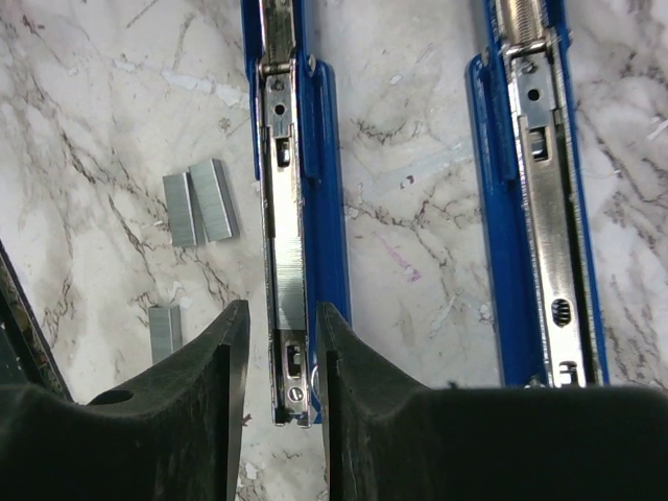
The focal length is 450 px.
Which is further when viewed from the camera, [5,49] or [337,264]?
[5,49]

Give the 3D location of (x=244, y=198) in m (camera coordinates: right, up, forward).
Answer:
(-0.040, 0.023, 0.200)

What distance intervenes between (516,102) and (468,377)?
107 millimetres

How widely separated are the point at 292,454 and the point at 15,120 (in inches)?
8.60

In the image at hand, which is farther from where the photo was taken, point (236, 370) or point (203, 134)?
point (203, 134)

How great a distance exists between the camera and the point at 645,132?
0.545 feet

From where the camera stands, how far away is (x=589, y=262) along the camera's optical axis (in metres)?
0.16

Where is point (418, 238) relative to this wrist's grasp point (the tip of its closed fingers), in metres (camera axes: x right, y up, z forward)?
(0.050, 0.025, 0.038)

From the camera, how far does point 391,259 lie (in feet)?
0.62

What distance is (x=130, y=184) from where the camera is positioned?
21.1cm

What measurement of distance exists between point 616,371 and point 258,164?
15.7 centimetres

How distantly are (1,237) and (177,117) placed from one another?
0.13 metres

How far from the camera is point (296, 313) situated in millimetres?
172

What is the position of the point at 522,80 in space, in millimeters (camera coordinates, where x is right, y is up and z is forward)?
(60, 54, 148)

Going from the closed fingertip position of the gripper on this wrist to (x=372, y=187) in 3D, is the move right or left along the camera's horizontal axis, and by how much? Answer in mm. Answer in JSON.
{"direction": "right", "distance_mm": 32}

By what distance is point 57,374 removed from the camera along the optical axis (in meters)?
0.24

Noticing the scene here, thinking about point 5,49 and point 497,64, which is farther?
point 5,49

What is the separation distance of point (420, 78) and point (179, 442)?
0.526 feet

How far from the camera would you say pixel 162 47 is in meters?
0.20

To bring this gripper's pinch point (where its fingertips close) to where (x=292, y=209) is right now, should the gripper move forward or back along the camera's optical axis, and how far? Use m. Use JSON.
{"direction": "forward", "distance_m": 0.021}

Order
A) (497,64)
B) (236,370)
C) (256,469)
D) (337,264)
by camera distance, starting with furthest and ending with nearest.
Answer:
(256,469)
(337,264)
(497,64)
(236,370)

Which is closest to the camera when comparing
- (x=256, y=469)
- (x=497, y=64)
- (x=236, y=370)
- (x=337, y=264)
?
(x=236, y=370)

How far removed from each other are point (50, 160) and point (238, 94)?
107 mm

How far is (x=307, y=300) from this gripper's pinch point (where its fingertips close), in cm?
2.4

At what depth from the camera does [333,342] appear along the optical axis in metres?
0.10

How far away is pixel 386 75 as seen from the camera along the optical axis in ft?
0.59

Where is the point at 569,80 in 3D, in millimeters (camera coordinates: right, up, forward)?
(74, 54, 149)
